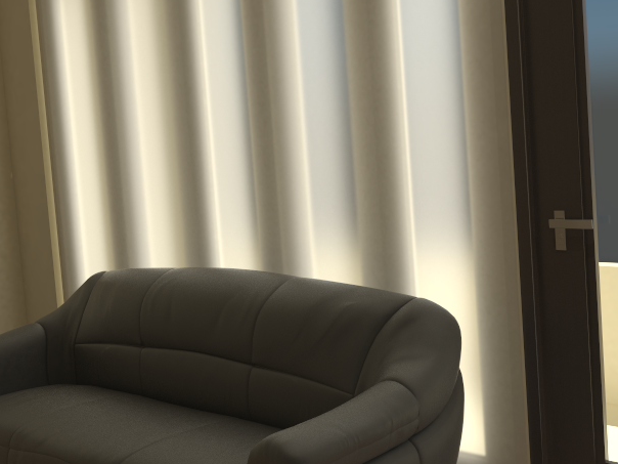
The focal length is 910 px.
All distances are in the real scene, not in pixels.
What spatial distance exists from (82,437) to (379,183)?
1.38 metres

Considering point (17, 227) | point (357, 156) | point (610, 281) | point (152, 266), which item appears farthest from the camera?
point (17, 227)

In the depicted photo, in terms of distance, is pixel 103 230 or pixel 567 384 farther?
pixel 103 230

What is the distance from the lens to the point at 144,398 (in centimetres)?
369

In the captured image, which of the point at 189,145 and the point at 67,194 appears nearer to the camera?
the point at 189,145

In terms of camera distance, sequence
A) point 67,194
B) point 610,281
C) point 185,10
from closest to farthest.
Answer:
point 610,281, point 185,10, point 67,194

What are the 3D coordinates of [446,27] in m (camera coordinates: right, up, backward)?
(0.47, 0.71, -3.09)

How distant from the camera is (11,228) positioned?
5316 mm

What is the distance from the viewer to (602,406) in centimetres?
292

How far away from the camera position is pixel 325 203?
360 centimetres

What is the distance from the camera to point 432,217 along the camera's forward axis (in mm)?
3237

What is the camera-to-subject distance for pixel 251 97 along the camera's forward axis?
3.82 metres

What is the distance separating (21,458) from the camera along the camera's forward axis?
11.0 feet

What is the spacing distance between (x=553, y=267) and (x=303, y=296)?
2.94 feet

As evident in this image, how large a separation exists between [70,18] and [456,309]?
2645 millimetres

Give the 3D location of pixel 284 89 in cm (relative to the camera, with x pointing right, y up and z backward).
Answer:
(-10, 58, -367)

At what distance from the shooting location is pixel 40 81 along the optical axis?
5.03 m

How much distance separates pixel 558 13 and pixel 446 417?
4.40ft

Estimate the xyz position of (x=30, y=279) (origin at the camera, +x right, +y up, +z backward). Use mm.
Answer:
(-1581, -265, -5310)

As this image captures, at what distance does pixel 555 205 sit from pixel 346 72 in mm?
983

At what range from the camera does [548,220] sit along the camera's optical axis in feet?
9.69

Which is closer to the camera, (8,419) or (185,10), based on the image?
(8,419)

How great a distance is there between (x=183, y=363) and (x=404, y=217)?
1.06 m
